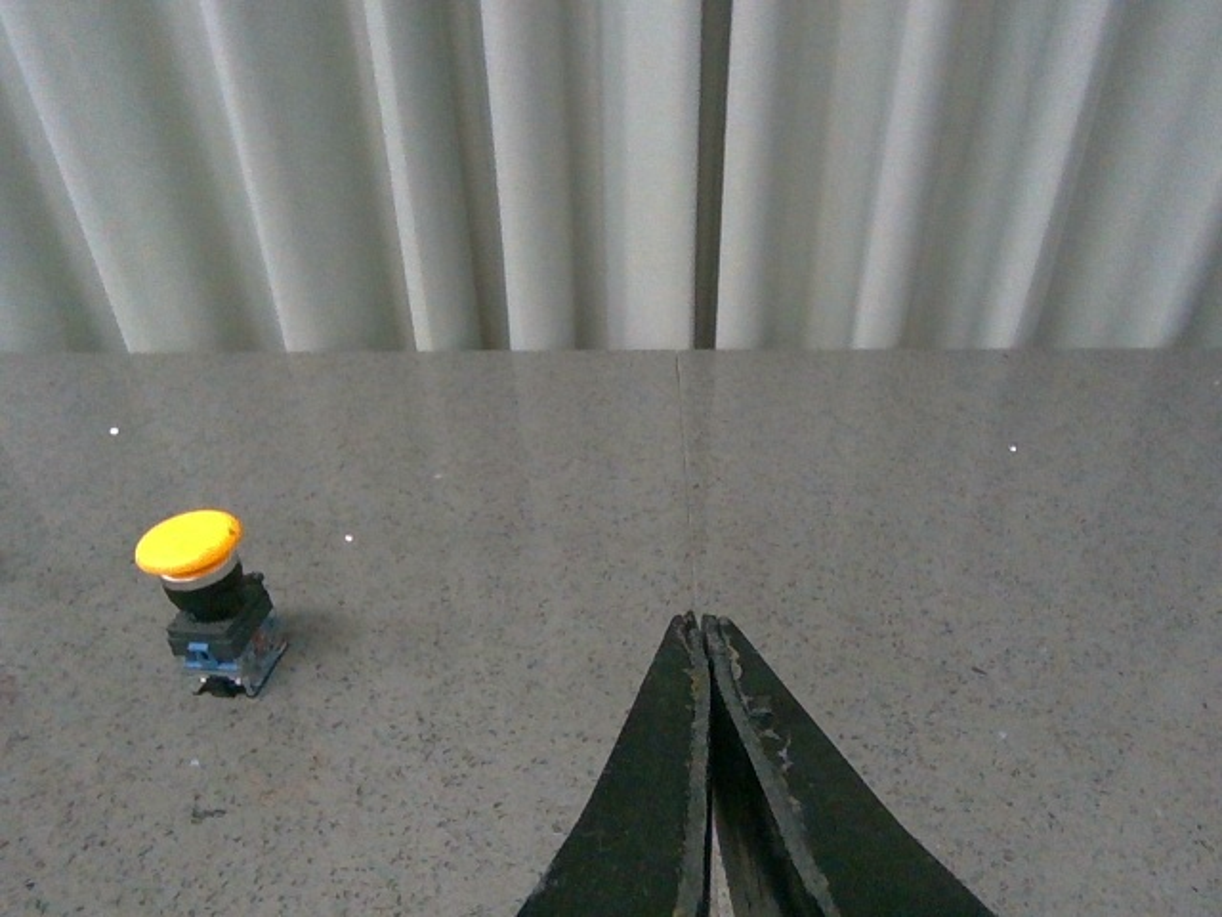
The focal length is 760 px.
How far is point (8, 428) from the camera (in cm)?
54.4
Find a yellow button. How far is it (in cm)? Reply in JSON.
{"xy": [193, 543], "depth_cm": 30.3}
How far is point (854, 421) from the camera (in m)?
0.537
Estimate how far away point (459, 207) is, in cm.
62.1
